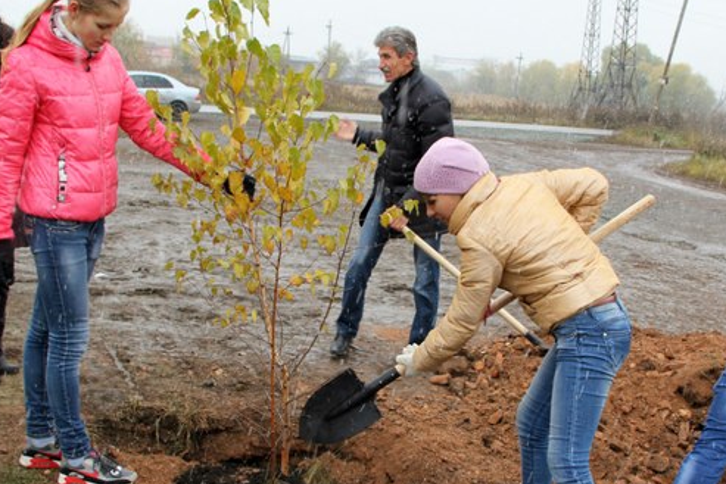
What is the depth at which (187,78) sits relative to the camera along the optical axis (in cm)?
3751

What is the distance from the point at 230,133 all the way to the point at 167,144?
0.40 meters

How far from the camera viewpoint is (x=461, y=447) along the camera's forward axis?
4.32 m

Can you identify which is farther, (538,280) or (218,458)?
(218,458)

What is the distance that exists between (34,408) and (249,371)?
1552mm

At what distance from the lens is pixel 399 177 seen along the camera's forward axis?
5179 mm

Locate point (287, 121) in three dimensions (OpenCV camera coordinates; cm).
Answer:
(-28, -45, 330)

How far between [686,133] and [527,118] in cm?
729

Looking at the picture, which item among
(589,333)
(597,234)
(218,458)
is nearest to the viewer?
(589,333)

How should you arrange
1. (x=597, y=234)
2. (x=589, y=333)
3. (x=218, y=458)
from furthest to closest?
(x=218, y=458), (x=597, y=234), (x=589, y=333)

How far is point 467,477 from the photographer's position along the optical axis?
4006 millimetres

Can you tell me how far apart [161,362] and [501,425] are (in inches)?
79.7

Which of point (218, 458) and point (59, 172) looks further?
point (218, 458)

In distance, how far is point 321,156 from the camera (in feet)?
56.6

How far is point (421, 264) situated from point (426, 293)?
190mm

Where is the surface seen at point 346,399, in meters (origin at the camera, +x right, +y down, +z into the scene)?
(-0.07, 0.71, 3.84)

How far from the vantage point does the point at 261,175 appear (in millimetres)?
3365

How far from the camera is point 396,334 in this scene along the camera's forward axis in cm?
610

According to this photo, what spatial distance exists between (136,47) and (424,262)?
147 feet

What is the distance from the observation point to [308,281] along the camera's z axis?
3.63 metres

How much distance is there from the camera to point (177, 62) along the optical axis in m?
57.3

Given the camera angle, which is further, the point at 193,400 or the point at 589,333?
the point at 193,400

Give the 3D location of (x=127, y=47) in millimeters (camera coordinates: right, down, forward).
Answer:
(-11964, -9872, 45529)
